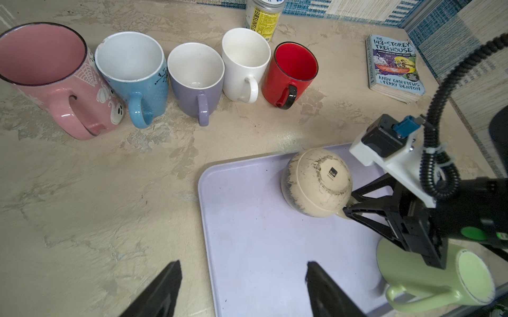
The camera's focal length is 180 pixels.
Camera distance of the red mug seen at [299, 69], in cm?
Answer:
About 37.4 cm.
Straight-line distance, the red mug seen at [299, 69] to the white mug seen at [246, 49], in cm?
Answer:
About 12.3 cm, straight-line.
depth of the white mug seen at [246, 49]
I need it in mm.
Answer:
Depth: 326 mm.
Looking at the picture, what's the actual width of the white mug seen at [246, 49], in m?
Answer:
Something like 0.067 m.
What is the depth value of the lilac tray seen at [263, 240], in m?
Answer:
Approximately 0.285 m.
